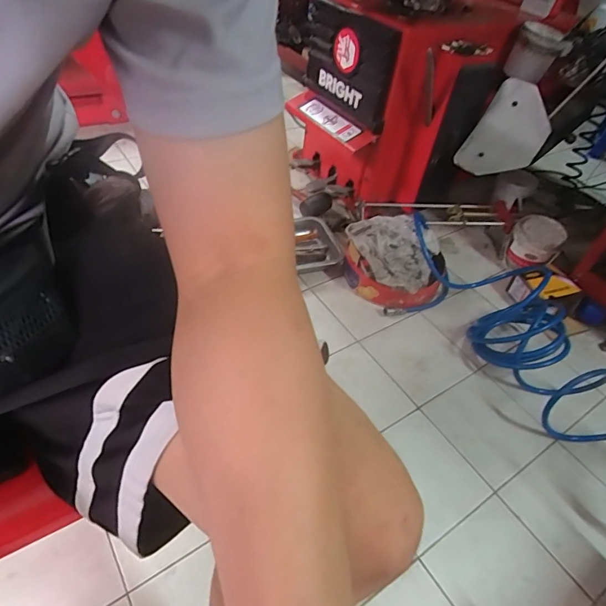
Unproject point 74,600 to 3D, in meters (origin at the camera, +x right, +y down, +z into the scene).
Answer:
(-0.324, 0.421, 0.613)

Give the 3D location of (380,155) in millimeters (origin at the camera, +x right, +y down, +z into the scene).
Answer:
(212, -400, 1178)

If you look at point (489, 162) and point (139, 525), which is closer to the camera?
point (139, 525)

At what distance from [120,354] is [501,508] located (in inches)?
27.73

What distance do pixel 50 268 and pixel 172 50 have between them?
189mm

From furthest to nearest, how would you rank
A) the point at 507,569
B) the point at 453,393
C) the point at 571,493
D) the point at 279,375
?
the point at 453,393 → the point at 571,493 → the point at 507,569 → the point at 279,375

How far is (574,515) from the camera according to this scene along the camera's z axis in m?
0.744

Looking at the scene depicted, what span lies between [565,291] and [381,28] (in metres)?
0.743

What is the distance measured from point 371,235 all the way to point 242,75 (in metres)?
0.851

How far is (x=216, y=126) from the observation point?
21.1cm

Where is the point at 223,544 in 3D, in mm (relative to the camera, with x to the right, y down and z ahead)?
(-35, 106, 189)

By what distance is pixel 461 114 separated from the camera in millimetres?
1001

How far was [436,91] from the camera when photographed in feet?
3.296

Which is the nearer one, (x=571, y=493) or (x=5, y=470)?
(x=5, y=470)

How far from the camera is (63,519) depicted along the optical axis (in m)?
0.350

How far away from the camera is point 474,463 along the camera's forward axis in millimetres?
802

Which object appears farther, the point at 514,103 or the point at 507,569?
the point at 514,103

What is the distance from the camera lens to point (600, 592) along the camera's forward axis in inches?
26.05

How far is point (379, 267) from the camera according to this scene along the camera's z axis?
3.294 feet

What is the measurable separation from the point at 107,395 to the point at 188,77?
19.2 centimetres

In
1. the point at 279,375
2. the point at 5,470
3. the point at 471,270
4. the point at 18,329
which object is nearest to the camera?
the point at 279,375

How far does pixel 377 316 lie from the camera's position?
3.414 feet

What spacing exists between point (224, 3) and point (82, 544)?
0.745 metres
